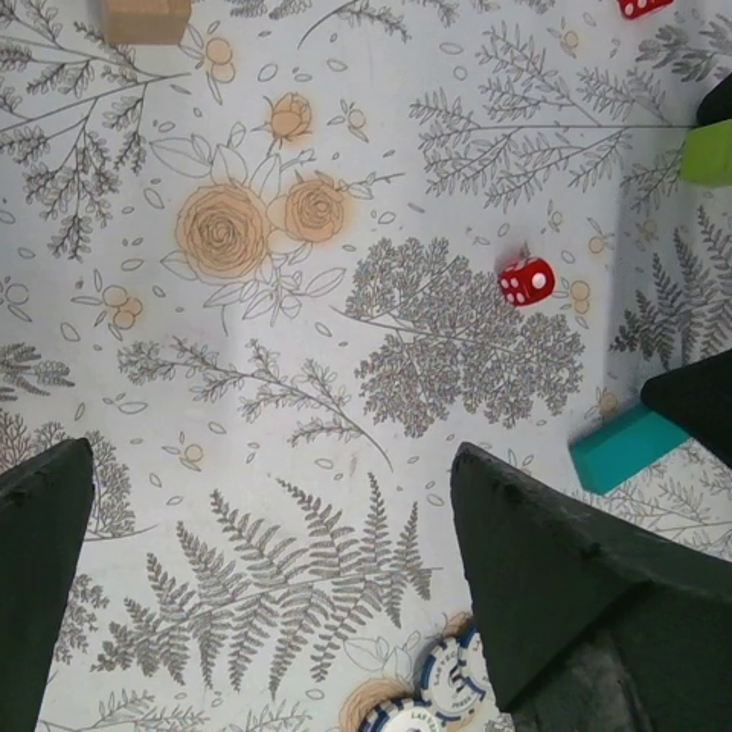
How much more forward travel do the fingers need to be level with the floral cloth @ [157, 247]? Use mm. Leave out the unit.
127

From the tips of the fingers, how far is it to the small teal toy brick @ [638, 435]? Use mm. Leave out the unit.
250

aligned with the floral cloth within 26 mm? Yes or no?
No

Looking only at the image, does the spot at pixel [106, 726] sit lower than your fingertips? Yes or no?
Yes

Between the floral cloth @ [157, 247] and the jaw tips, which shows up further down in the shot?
The jaw tips

